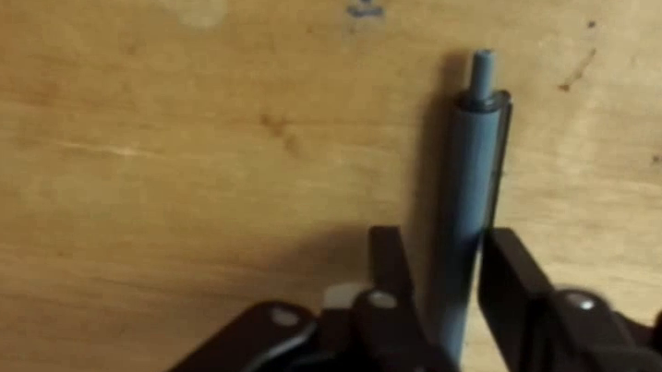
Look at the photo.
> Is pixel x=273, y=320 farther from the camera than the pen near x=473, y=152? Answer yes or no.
no
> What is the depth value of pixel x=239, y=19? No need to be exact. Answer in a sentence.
It's 14 centimetres away.
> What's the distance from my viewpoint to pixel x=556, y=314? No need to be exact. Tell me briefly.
12 centimetres or so.
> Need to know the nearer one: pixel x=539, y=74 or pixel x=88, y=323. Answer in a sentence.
Pixel x=539, y=74 sits closer.
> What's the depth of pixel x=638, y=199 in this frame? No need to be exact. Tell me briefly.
17 centimetres, roughly.
